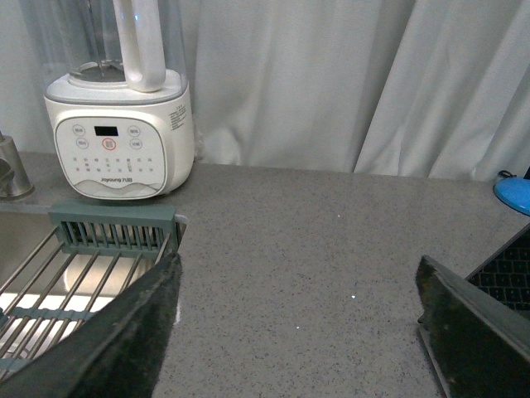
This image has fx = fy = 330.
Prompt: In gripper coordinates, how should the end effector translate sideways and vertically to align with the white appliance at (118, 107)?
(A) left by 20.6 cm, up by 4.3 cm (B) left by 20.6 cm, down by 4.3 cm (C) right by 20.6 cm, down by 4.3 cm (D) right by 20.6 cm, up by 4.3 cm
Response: B

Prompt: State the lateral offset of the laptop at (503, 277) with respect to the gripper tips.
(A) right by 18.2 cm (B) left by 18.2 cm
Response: A

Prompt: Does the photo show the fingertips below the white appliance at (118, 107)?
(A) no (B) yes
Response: B

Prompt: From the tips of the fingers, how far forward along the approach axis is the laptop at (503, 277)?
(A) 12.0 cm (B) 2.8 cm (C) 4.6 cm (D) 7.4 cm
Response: A

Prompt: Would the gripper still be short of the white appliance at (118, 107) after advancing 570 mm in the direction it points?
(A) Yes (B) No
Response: B

